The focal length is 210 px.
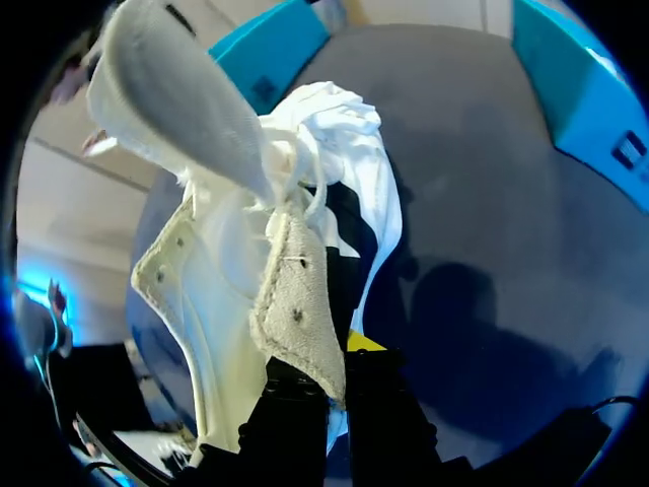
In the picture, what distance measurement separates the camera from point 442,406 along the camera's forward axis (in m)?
0.133

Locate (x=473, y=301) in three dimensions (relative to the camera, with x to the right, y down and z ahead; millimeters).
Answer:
(110, 42, 145)

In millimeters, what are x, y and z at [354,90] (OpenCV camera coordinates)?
(23, -221, 236)

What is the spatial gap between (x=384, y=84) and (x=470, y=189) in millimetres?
186

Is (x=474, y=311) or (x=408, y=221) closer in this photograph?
(x=474, y=311)

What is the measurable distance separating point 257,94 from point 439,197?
301 mm

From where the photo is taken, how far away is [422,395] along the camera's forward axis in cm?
14.3

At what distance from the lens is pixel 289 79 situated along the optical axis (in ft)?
0.945

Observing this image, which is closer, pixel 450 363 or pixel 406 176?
pixel 450 363

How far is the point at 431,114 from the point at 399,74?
99mm

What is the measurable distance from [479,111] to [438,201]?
0.137 meters

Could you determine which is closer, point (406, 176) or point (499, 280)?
point (499, 280)

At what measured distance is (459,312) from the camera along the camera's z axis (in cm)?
14.8

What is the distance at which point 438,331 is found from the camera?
15.2cm

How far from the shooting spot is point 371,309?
177 mm

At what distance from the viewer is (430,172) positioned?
7.02 inches

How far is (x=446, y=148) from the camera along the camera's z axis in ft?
0.576
